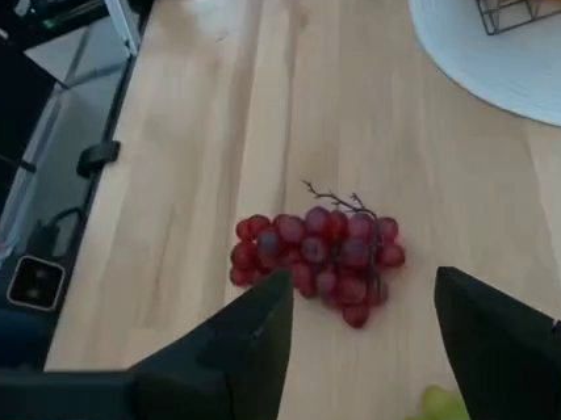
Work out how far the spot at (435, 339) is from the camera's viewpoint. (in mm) It's 253 millimetres away.
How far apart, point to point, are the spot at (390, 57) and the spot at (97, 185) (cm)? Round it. Around 33 centimetres.
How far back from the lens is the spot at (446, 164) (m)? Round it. Maybe 0.30 metres.
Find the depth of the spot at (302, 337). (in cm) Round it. Maybe 29 centimetres.
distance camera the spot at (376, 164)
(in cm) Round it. Looks like 33 centimetres.
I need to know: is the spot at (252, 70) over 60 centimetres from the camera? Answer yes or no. No.
